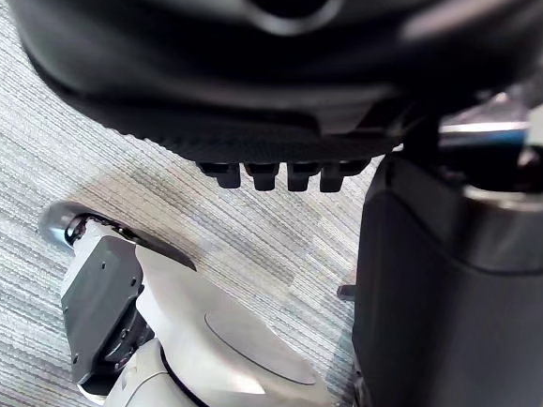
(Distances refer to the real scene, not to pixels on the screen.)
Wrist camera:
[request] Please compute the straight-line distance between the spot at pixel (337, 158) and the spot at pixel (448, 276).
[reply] 41 millimeters
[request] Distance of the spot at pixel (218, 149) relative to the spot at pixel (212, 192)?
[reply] 406 millimeters
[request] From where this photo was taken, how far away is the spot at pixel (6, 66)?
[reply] 388 millimeters
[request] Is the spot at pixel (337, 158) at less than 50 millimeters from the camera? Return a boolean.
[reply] false
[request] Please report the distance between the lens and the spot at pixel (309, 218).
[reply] 548 millimeters
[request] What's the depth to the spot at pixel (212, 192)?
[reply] 468 millimeters
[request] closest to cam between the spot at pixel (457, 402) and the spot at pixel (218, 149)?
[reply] the spot at pixel (457, 402)
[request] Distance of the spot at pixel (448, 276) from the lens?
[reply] 42 millimeters
